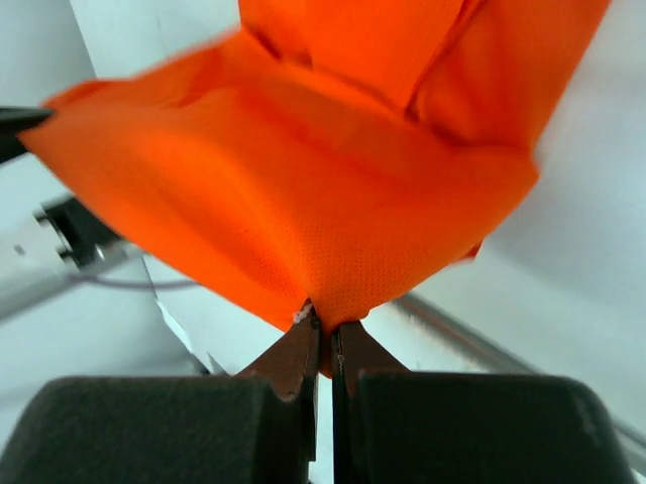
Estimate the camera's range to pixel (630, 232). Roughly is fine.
18cm, roughly.
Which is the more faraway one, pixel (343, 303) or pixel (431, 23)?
I'd go with pixel (431, 23).
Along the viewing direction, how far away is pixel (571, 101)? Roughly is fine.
It's about 17cm away.
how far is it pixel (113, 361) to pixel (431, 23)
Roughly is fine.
The distance is about 108cm.
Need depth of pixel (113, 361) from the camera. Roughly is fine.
Maybe 100cm.
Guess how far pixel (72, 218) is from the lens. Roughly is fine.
It's about 42cm away.
